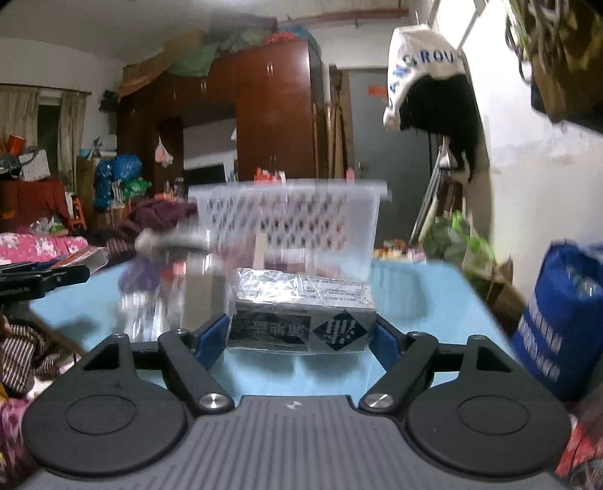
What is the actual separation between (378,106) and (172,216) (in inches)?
89.29

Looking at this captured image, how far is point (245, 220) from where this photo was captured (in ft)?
1.199

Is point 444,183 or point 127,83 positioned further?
point 127,83

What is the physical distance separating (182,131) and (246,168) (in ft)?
4.669

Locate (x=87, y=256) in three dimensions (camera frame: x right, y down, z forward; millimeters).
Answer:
(-224, 5, 236)

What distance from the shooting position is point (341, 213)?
327mm

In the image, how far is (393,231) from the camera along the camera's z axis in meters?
2.679

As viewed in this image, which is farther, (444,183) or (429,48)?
(444,183)

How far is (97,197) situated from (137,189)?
65.9 centimetres

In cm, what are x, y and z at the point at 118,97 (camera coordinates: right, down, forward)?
(-250.1, -214.8, 285.1)

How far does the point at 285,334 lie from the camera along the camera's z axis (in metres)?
0.120

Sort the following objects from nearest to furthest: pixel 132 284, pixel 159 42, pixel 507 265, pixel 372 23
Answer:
pixel 132 284
pixel 507 265
pixel 372 23
pixel 159 42

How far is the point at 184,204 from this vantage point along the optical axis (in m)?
1.186

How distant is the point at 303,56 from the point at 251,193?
257.1 cm

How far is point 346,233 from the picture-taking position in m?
0.335

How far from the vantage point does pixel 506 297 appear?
0.592m

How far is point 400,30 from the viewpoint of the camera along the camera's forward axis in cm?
101.2
